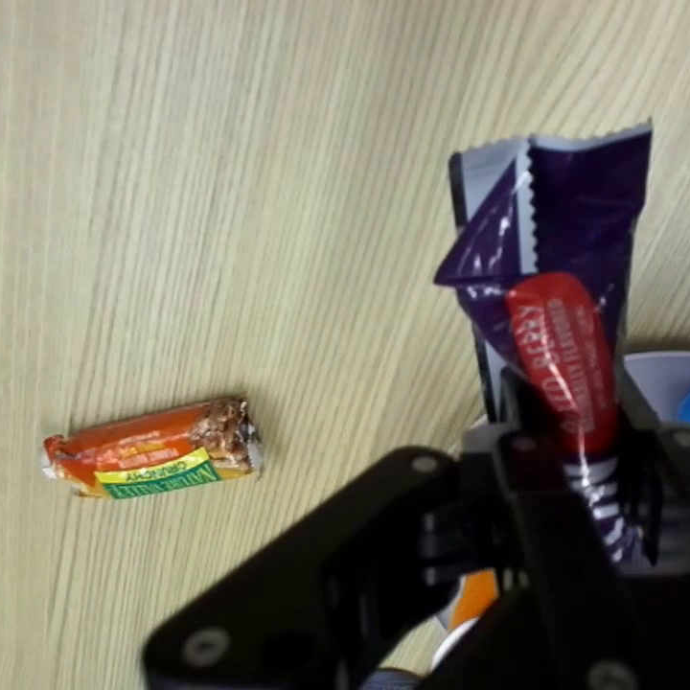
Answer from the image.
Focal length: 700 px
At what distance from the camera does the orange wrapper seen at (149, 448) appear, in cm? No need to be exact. 38 cm, roughly.
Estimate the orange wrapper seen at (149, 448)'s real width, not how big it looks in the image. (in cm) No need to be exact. Just about 4 cm.
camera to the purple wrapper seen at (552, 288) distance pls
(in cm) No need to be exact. I'd estimate 13 cm.
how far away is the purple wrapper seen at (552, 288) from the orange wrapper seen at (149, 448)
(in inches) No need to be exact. approx 12 in
